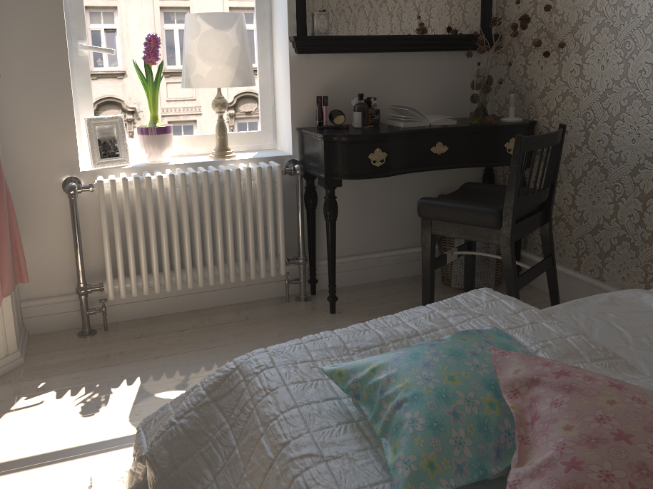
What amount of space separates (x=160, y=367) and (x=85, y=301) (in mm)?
520

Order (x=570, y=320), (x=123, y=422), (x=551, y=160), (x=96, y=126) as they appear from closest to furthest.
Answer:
(x=570, y=320), (x=123, y=422), (x=551, y=160), (x=96, y=126)

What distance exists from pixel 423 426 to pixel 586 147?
2.17 meters

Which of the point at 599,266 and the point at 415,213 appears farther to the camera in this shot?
the point at 415,213

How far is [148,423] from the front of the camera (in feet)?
4.86

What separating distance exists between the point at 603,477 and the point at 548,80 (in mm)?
2468

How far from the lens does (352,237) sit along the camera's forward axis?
10.5 ft

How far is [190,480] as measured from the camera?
1.28 m

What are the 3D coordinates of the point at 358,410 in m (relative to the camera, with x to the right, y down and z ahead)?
(0.06, 0.30, 1.15)

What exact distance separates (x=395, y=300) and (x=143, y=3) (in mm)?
1817

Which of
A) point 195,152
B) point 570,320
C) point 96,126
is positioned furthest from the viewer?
point 195,152

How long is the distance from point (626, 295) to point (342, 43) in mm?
1738

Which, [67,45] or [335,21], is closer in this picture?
[67,45]

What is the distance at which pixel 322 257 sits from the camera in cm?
317

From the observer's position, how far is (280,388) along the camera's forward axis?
124cm

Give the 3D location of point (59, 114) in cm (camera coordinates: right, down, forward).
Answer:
(-111, -54, 255)

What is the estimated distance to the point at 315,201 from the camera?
118 inches

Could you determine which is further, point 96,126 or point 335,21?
point 335,21

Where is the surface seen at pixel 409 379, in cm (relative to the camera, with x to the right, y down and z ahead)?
(13, 21, 102)

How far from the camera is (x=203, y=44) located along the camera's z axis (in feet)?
8.71

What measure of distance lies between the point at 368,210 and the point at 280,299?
63 cm

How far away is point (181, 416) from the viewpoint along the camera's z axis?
53.3 inches

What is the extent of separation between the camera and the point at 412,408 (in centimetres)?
97
